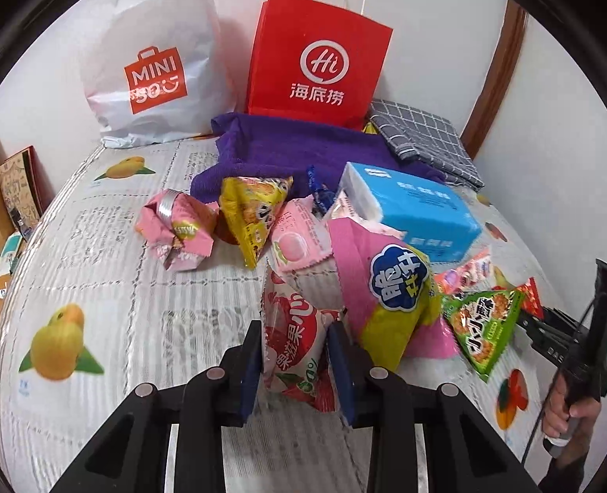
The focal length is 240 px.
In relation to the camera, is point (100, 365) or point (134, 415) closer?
point (134, 415)

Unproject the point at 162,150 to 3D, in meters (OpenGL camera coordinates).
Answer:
(-0.207, 0.147, -0.296)

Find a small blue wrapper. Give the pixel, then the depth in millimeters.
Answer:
(320, 190), 217 millimeters

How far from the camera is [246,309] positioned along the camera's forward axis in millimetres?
157

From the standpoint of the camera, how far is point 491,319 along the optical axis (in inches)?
5.48

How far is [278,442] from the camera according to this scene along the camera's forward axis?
98 mm

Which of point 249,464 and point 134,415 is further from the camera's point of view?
point 249,464

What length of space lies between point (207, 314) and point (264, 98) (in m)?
0.36

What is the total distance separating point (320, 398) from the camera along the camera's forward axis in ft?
0.34

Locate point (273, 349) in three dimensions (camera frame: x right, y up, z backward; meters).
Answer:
(-0.013, -0.044, -0.097)

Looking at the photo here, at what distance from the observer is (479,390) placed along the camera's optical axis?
13.8 cm

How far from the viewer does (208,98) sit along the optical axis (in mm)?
304

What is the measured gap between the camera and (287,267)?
18.5 cm

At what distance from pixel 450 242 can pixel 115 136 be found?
50.1 cm

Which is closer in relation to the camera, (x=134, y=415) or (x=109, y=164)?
(x=134, y=415)

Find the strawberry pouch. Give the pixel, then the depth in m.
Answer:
(294,347), 0.102 m

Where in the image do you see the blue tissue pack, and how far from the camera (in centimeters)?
[418, 210], 19.6 centimeters

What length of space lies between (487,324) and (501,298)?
24mm

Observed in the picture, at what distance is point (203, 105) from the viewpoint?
0.31 m

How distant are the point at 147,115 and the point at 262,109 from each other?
193 millimetres
